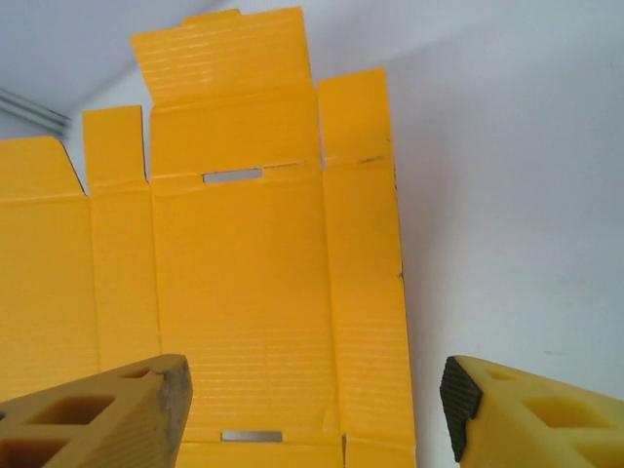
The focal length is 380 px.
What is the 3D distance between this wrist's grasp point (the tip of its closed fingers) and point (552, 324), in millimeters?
134

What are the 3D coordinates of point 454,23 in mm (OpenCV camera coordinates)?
(92, -137, 246)

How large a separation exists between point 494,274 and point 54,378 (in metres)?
0.255

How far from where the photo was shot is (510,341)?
0.595ft

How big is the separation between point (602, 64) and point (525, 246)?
98mm

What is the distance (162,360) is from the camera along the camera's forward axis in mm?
87

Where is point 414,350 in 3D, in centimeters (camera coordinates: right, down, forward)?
(5.5, 6.4, 20.8)

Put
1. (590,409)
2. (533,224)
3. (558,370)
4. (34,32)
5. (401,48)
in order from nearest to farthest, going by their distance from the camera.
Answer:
(590,409)
(558,370)
(533,224)
(401,48)
(34,32)

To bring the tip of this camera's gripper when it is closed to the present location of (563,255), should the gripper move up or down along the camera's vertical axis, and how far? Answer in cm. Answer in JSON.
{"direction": "up", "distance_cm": 2.5}

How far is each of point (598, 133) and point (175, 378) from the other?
0.210 m

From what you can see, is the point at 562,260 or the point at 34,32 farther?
the point at 34,32

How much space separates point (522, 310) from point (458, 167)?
0.282ft

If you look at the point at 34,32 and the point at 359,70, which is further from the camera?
the point at 34,32

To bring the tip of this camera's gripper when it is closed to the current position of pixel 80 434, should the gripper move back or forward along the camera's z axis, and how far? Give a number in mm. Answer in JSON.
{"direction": "back", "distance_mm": 34}

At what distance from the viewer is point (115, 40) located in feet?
1.762

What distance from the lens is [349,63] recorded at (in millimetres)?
296

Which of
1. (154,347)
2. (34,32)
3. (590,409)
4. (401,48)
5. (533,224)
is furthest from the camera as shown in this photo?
(34,32)

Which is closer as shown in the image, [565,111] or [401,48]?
[565,111]

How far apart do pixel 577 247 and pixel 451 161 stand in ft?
0.263

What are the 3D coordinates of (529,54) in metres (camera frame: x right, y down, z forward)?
(0.121, -0.101, 0.211)

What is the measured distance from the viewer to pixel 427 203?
22.6 cm

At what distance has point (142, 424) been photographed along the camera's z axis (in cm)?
7.2

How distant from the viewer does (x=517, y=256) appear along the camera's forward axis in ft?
0.620

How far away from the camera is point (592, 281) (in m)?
0.168

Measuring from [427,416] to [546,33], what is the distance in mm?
217

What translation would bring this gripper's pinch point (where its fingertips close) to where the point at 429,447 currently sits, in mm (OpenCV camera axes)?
(57, 72, 98)

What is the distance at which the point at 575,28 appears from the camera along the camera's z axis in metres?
0.200
